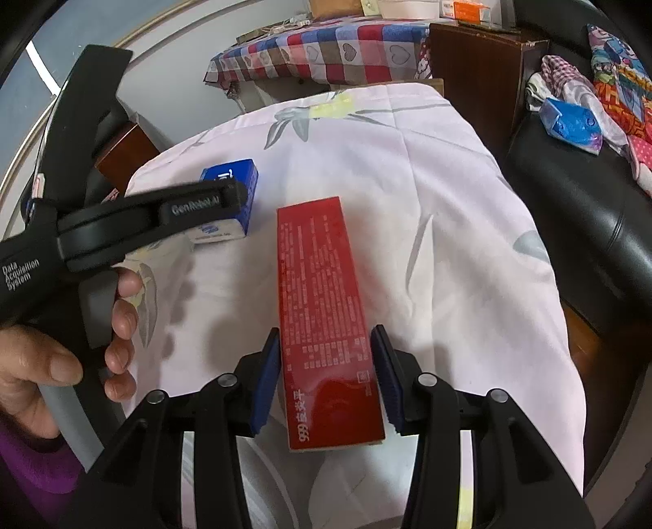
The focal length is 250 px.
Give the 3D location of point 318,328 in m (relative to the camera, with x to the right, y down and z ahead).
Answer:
(-0.004, 0.027, 0.111)

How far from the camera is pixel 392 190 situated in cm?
16.4

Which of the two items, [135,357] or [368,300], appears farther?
[135,357]

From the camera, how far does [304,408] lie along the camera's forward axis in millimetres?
91

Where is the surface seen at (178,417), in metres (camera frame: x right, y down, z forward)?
(-0.049, 0.048, 0.060)

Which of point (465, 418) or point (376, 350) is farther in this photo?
point (376, 350)

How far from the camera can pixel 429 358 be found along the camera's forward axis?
4.30 inches

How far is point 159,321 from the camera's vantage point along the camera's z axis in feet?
0.568

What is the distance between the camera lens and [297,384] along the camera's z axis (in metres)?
0.097

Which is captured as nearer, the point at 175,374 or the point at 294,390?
the point at 294,390

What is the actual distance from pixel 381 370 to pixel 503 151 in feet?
1.623

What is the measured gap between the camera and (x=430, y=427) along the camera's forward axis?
55 millimetres

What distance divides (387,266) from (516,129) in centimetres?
46.1

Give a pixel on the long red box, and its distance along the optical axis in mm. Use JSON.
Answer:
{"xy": [326, 322], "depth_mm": 112}

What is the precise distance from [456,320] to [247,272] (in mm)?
135

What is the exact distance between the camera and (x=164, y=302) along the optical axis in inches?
7.11

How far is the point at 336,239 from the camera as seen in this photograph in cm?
13.6

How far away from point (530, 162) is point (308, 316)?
0.474 metres
